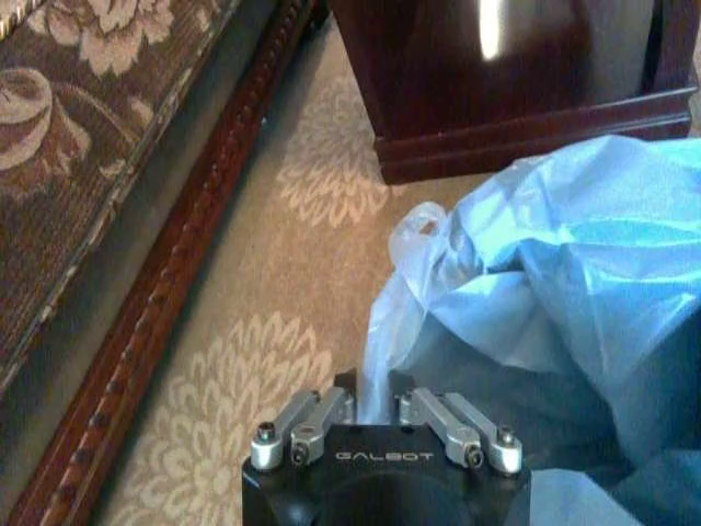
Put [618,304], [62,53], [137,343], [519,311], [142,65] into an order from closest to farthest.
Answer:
1. [618,304]
2. [519,311]
3. [62,53]
4. [142,65]
5. [137,343]

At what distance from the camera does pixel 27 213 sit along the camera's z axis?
1.340 feet

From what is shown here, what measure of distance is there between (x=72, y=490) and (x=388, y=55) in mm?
664

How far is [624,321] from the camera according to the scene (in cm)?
18.8

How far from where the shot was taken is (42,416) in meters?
0.481

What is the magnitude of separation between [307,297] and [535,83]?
0.443m

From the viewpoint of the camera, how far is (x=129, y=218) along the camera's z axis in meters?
0.590

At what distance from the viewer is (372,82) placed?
0.582 metres

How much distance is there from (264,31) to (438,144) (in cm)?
56.0

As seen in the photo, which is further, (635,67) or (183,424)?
(183,424)

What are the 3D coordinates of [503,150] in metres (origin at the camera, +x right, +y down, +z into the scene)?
(0.238, -0.141, 0.577)

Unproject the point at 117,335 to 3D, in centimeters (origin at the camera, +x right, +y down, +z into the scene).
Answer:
(-38.1, 8.2, 56.4)

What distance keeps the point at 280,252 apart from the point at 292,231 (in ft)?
0.139

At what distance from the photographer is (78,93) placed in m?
0.456

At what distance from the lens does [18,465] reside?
45.9 centimetres

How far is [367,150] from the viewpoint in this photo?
778 millimetres

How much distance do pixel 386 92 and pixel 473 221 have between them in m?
0.422

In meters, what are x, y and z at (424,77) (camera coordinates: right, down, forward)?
(0.106, -0.221, 0.555)

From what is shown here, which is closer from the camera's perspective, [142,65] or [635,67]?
[635,67]

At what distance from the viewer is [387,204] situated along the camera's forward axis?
2.205ft

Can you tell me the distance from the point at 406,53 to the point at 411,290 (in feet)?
1.377

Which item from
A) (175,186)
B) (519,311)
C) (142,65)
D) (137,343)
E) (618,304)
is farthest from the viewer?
(175,186)

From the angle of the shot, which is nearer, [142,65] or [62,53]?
[62,53]
